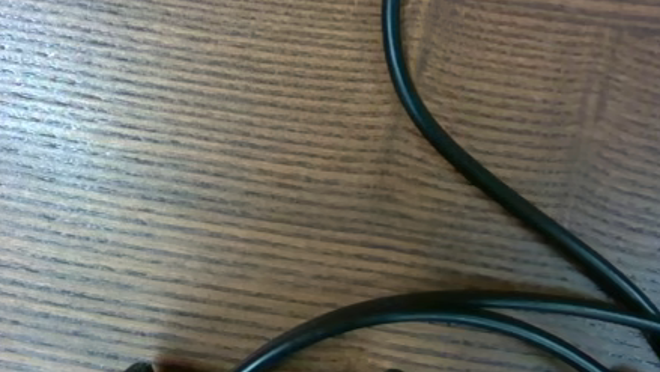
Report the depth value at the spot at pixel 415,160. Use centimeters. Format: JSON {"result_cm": 10.0}
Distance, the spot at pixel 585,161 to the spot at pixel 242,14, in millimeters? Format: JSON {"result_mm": 74}
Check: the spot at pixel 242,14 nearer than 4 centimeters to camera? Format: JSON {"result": false}
